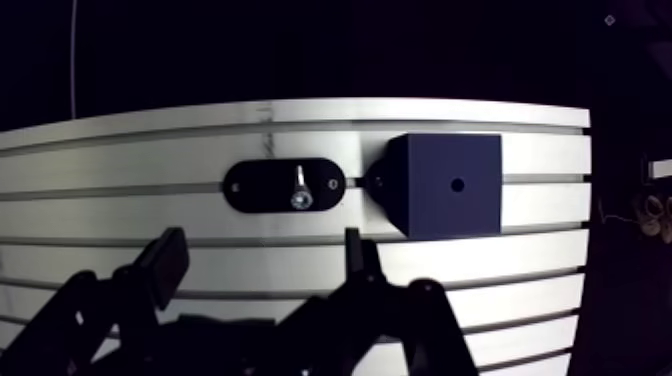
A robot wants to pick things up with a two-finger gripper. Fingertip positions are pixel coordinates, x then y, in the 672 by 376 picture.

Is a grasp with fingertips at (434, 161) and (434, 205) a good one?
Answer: No

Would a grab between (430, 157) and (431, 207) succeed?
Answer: No

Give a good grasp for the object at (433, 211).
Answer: [[430, 125], [430, 239]]

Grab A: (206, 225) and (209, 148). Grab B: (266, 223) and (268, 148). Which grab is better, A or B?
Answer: B

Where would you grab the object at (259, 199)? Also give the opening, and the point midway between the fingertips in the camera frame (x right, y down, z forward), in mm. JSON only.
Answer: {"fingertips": [[268, 141], [269, 229]], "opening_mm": 75, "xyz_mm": [-54, -11, 326]}

